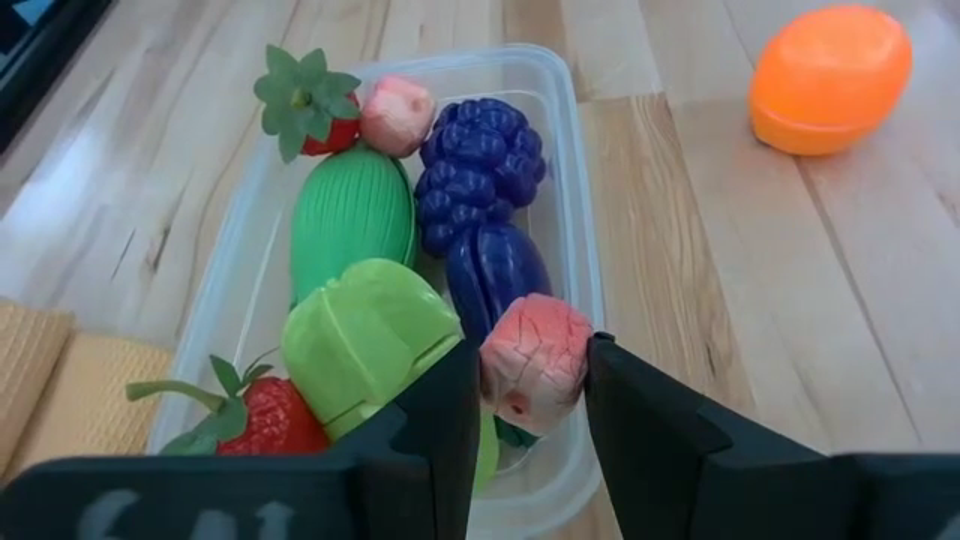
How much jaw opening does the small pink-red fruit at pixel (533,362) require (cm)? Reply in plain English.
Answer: The real width of the small pink-red fruit at pixel (533,362) is roughly 2.2 centimetres.
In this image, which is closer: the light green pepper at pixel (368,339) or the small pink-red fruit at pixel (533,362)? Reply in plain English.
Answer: Comparing how far the light green pepper at pixel (368,339) and the small pink-red fruit at pixel (533,362) are from the camera, the nearer is the small pink-red fruit.
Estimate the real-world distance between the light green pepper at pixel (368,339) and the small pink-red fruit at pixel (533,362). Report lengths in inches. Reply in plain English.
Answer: The segment joining the light green pepper at pixel (368,339) and the small pink-red fruit at pixel (533,362) has a length of 1.9 inches.
